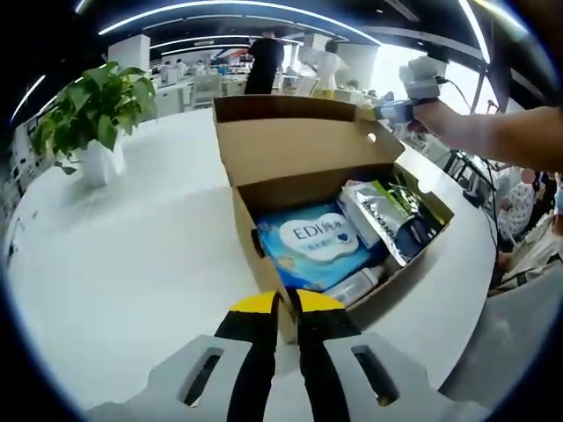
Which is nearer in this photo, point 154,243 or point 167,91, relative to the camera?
point 154,243

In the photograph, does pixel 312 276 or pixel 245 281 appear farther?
pixel 245 281

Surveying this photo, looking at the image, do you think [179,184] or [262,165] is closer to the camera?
[262,165]

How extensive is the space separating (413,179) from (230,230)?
0.32m

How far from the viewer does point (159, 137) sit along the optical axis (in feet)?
1.64

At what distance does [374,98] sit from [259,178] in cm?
461.3

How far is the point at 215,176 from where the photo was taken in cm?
35.3

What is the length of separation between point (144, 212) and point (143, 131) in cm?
57.8

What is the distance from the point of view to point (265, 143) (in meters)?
0.23

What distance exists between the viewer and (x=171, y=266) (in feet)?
0.66

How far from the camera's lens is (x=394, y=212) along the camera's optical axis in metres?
0.21

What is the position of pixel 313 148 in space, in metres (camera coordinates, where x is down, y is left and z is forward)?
(-0.087, -0.036, 0.253)

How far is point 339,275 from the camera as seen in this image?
19.1 cm

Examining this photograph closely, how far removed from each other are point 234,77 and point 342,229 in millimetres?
3242

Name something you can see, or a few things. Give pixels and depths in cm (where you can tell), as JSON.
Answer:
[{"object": "cardboard shoe box", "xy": [352, 255], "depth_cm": 21.2}, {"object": "blue soft pack", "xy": [312, 242], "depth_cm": 21.6}, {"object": "potted plant", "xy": [92, 119]}, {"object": "pale tube", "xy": [356, 283], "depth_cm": 18.5}, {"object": "white table", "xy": [132, 255], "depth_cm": 19.5}, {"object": "silvery-green pouch", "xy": [378, 211], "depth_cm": 20.9}]

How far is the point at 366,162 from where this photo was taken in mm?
270

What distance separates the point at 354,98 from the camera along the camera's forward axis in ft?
11.07

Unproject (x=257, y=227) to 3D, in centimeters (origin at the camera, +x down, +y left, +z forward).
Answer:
(2.2, 3.8, 22.2)
